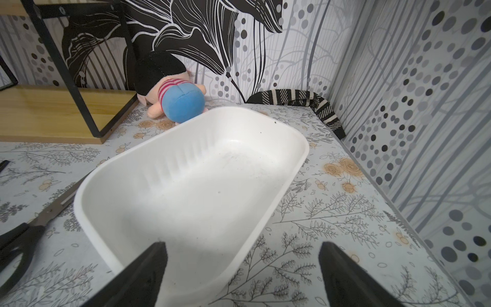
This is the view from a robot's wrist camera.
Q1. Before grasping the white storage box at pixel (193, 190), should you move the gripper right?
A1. no

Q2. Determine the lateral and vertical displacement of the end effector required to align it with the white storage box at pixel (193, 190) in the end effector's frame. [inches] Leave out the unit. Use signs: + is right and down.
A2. -2.8, 2.4

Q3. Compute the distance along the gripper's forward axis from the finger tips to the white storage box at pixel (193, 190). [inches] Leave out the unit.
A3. 5.0

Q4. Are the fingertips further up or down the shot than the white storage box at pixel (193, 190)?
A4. down

